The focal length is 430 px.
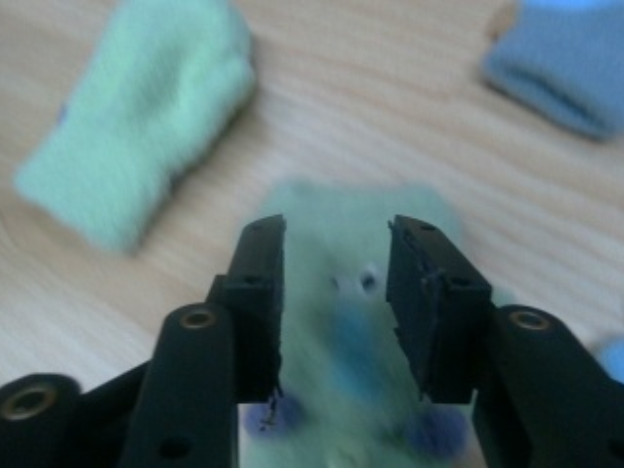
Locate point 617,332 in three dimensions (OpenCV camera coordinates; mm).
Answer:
(96, 31, 137)

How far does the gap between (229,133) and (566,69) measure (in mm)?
129

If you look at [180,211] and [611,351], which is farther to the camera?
[180,211]

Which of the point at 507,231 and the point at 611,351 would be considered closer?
the point at 611,351

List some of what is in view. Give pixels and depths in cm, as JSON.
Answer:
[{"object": "green mitten", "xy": [351, 322], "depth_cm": 11.1}]

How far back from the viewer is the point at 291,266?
0.481ft

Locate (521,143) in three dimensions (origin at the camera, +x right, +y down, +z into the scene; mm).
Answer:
(80, -35, 165)

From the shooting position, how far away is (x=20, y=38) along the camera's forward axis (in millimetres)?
207

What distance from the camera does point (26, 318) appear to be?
0.151m

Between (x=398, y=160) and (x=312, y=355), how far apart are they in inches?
3.37

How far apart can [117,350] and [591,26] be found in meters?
0.213

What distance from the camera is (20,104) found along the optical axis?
0.625 ft

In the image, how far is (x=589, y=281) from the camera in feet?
0.471

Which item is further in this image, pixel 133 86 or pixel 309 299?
pixel 133 86

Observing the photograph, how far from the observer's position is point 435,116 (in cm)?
17.3

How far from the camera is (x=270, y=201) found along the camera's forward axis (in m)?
0.163

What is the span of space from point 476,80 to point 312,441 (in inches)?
6.00

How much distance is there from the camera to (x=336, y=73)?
185 mm
